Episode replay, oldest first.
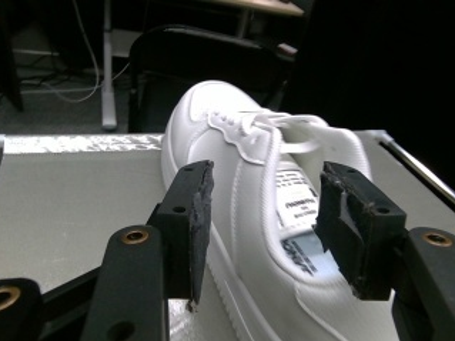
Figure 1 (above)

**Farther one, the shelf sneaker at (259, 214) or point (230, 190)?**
point (230, 190)

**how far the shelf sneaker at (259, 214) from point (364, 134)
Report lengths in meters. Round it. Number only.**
0.33

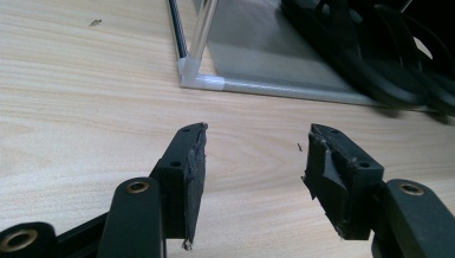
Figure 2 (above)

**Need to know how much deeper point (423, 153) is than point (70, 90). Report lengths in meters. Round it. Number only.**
0.09

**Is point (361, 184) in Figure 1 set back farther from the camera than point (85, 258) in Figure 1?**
no

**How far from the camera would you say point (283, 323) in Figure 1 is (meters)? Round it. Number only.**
0.14

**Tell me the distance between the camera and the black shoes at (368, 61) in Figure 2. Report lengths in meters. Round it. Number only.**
0.28

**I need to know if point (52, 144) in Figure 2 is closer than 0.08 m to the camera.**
no

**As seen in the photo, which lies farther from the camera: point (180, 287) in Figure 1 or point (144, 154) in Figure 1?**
point (144, 154) in Figure 1

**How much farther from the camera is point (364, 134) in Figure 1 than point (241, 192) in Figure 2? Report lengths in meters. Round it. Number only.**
0.27

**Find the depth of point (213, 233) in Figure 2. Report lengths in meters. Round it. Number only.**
0.14

